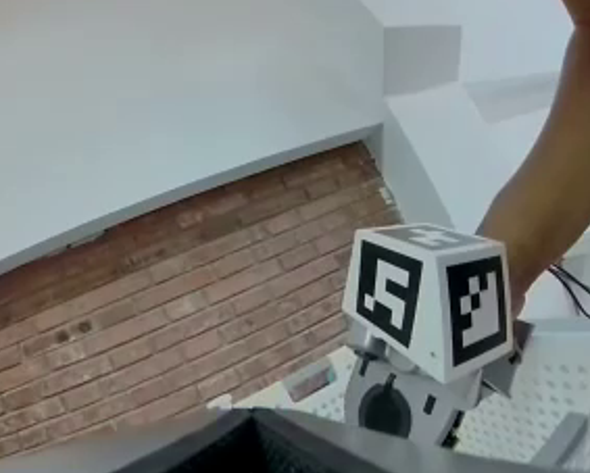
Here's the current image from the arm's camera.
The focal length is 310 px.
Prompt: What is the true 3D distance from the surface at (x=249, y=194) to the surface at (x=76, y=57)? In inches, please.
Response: 26.6 in.

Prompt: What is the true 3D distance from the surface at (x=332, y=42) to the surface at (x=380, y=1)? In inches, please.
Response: 8.5 in.

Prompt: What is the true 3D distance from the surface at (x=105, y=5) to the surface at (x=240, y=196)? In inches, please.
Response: 31.9 in.

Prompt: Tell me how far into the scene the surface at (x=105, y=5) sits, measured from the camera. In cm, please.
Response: 80.5 cm.

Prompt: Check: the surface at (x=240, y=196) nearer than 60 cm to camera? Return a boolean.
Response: False

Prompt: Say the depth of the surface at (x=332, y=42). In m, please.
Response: 0.999 m.

